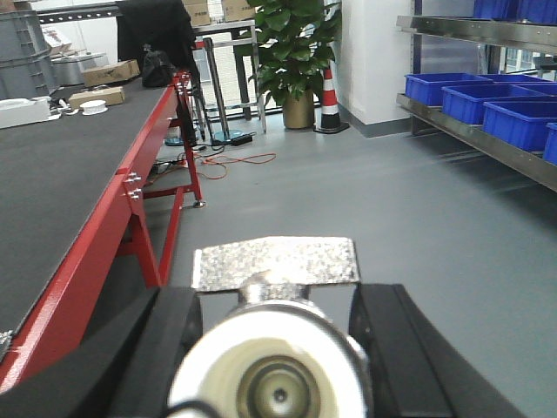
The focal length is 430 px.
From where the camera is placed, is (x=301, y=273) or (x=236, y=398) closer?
(x=236, y=398)

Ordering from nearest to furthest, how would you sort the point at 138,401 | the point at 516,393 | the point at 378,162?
the point at 138,401 < the point at 516,393 < the point at 378,162

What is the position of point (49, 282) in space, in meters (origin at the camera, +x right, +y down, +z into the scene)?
(-0.368, 0.155, 0.728)

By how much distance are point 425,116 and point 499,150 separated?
0.678 m

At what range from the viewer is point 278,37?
10.752ft

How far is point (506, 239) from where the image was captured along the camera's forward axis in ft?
6.382

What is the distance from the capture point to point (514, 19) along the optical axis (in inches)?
96.61

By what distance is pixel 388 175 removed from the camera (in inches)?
104.12

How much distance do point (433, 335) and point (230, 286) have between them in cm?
5.4

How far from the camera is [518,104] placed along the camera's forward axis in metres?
2.184

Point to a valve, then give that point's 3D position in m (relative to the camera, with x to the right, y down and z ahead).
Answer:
[277, 383], at (0.002, 0.040, 0.090)

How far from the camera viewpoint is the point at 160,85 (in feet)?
7.411

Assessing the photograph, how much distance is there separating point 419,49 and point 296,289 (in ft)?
10.422

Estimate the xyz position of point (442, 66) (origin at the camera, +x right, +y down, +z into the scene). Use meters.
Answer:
(1.248, -0.891, 3.121)

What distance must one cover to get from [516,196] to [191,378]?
8.326 ft

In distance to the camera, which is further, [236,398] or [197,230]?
[197,230]

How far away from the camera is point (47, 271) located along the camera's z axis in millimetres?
757

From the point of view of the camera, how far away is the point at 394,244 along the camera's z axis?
2007 mm
